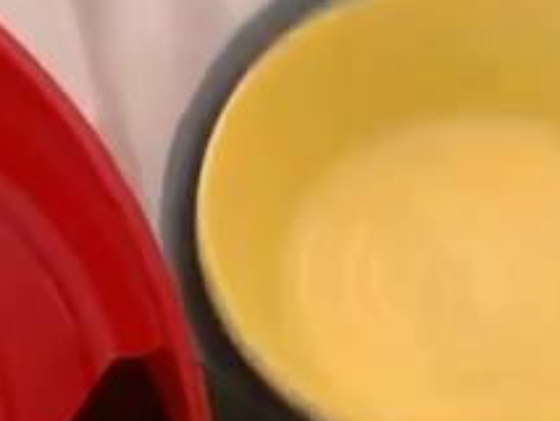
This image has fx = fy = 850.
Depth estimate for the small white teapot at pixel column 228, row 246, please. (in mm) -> This photo doesn't show any small white teapot.
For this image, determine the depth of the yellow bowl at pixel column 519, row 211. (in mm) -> 239 mm.
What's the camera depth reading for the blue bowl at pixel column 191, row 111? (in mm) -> This image doesn't seem to have a blue bowl in it.
